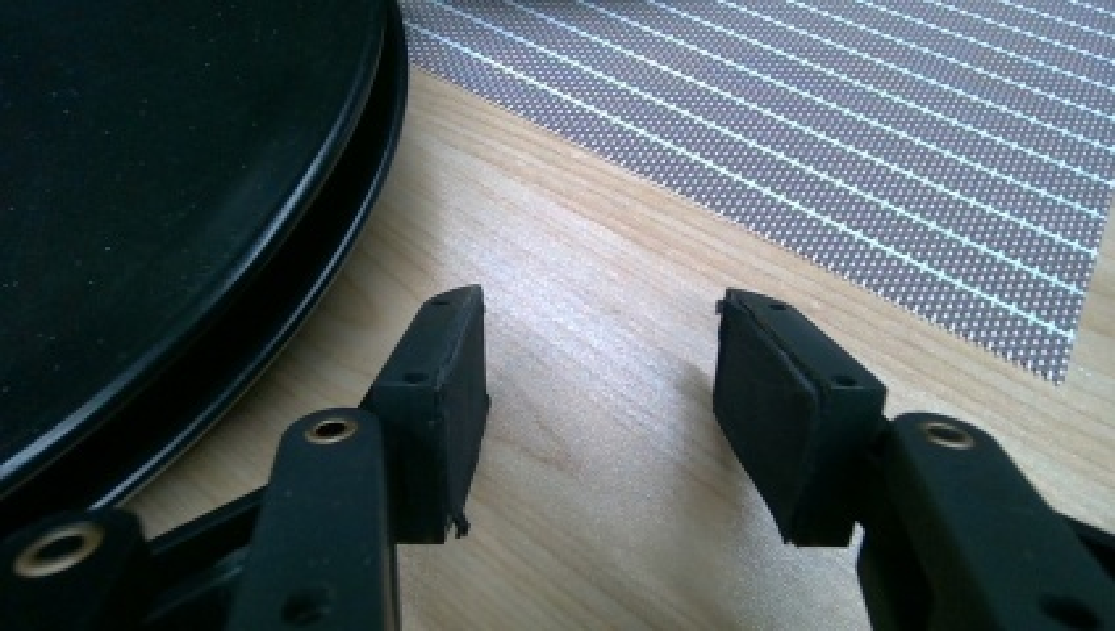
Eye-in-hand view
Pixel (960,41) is zero centimetres above the table.
